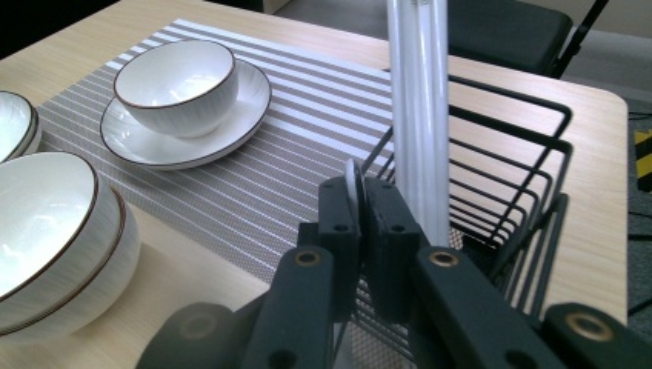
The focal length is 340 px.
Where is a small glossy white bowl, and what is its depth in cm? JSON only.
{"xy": [176, 83], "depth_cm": 35.5}
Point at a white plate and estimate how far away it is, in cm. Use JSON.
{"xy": [153, 149], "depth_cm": 35.1}
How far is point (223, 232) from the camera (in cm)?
29.3
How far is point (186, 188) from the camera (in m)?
0.326
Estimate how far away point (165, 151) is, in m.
0.351
